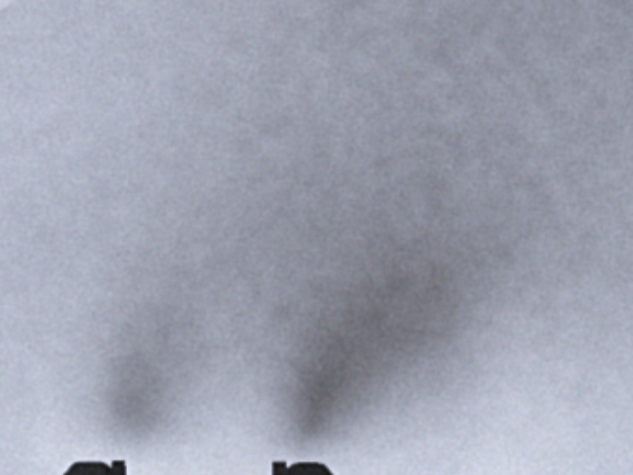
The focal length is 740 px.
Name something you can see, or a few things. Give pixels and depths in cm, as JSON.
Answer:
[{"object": "bowl", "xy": [306, 278], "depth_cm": 13.3}]

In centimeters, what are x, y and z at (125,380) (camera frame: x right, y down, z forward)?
(-3.6, 2.7, 13.3)

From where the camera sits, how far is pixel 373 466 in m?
0.142

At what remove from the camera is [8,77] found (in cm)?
10.2

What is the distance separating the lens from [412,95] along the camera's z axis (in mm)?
120

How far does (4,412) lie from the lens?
0.421 feet

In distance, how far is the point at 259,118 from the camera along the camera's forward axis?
12.3cm

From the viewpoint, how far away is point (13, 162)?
11.2 cm

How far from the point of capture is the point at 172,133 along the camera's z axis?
0.397 feet

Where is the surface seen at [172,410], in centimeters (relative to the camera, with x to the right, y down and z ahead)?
(-2.7, 3.3, 13.5)

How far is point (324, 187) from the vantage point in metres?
0.131
